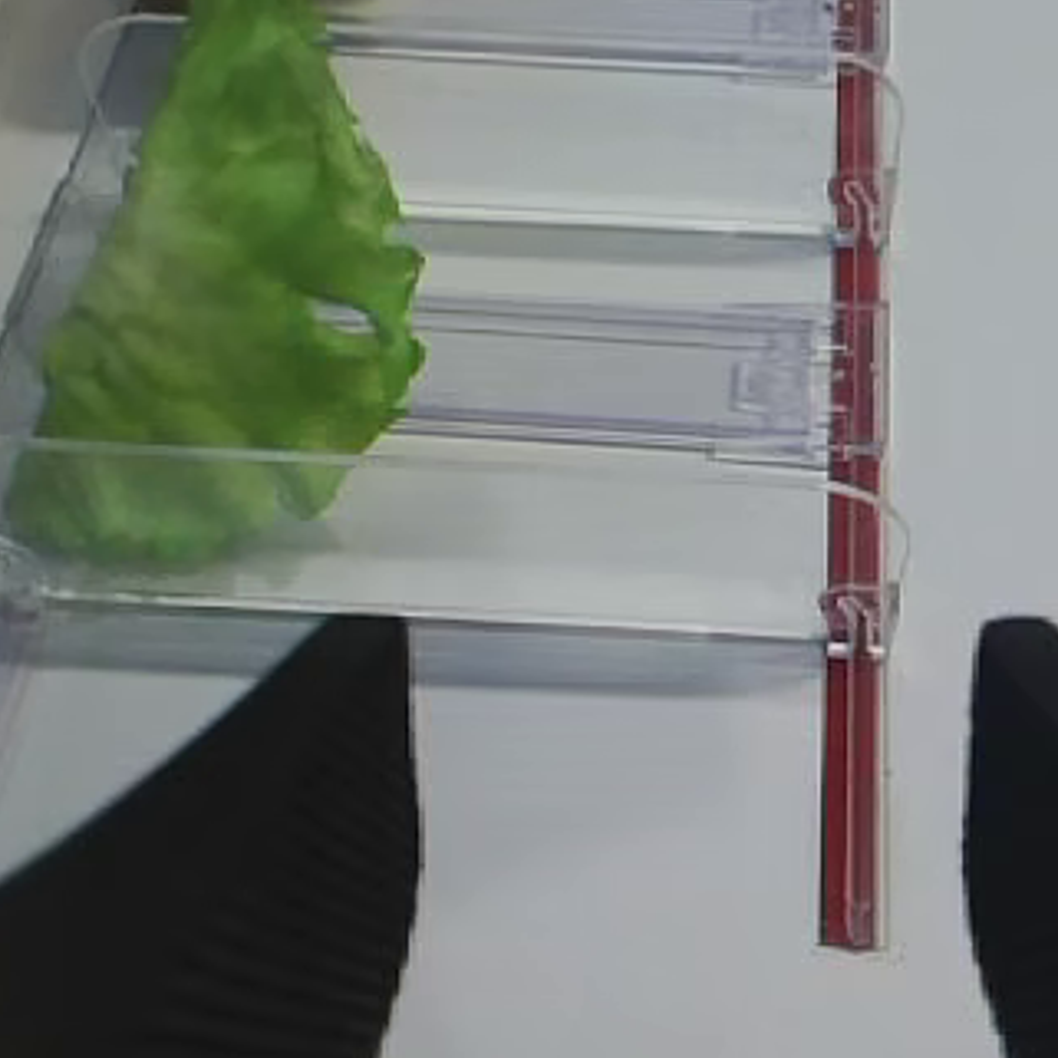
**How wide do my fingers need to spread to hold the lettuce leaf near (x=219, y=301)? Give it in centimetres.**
~6.3 centimetres

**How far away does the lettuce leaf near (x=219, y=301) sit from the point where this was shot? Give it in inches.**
~11.5 inches

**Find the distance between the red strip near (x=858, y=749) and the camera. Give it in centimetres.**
~29.9 centimetres

